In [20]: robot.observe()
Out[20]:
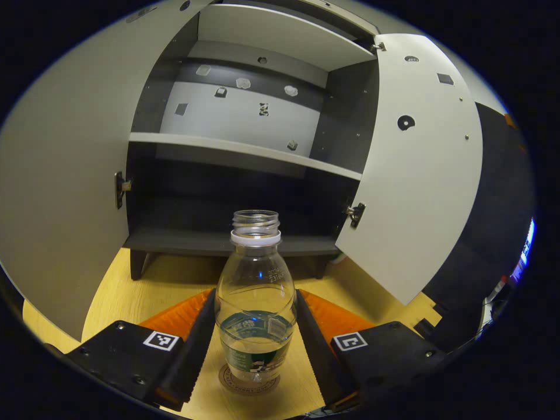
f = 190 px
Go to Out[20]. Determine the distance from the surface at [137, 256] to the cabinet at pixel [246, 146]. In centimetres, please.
31.2
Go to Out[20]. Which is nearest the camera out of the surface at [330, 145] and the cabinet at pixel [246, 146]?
cabinet at pixel [246, 146]
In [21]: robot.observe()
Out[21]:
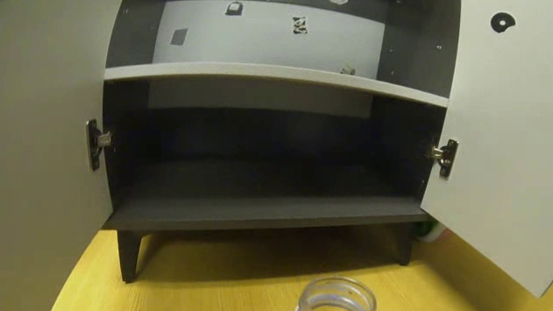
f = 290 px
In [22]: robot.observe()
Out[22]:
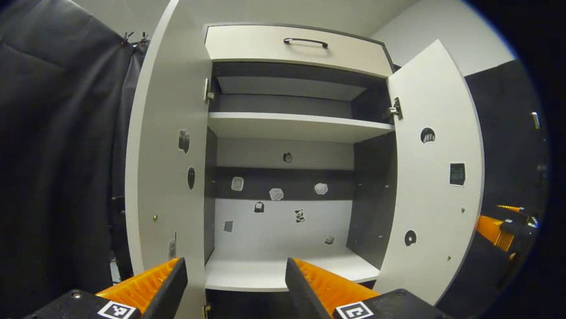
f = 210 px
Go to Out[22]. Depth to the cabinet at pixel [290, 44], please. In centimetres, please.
44.7
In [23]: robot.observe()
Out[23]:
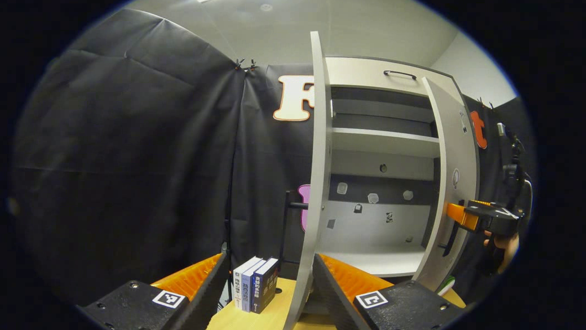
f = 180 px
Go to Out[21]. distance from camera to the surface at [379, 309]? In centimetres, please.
30.0
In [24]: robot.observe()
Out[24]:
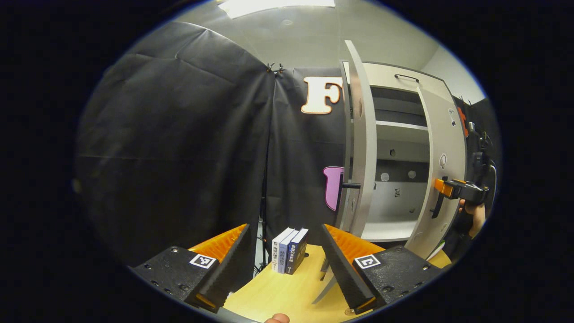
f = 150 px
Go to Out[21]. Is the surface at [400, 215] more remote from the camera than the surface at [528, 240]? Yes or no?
Yes.
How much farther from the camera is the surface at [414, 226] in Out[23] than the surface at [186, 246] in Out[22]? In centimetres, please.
30.9
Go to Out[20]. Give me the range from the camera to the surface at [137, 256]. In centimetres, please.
27.7
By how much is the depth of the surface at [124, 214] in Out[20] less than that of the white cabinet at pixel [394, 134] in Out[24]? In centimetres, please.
24.7
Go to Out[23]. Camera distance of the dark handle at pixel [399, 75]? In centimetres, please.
41.7
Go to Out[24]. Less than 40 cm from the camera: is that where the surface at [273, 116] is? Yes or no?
No.
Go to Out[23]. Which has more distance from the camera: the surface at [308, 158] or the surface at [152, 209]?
surface at [308, 158]
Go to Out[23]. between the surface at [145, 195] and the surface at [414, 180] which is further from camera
surface at [414, 180]
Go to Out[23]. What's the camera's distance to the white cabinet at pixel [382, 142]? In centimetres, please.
52.5
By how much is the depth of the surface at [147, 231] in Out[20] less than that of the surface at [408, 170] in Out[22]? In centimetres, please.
15.1
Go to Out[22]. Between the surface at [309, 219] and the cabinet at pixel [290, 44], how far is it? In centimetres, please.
59.6
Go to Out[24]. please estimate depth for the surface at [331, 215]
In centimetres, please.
70.7
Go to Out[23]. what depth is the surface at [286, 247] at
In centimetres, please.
74.0
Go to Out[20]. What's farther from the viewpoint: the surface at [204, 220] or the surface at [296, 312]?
surface at [204, 220]
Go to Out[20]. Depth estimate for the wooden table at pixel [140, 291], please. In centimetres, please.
25.8
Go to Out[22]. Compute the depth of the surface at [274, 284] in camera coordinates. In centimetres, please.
41.3
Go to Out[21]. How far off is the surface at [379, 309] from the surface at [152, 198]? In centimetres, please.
35.1
